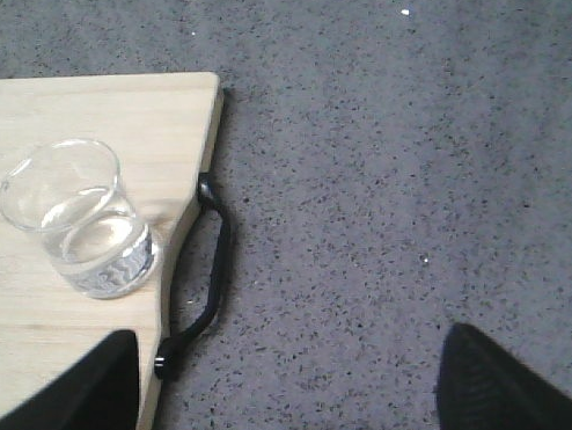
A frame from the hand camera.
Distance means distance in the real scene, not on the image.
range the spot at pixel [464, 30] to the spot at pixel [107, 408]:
356 mm
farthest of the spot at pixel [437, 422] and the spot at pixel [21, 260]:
the spot at pixel [21, 260]
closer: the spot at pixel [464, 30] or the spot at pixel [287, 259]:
the spot at pixel [287, 259]
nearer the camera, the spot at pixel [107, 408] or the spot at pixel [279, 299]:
the spot at pixel [107, 408]
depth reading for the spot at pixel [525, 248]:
272 mm
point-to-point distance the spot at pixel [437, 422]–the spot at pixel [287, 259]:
103 mm
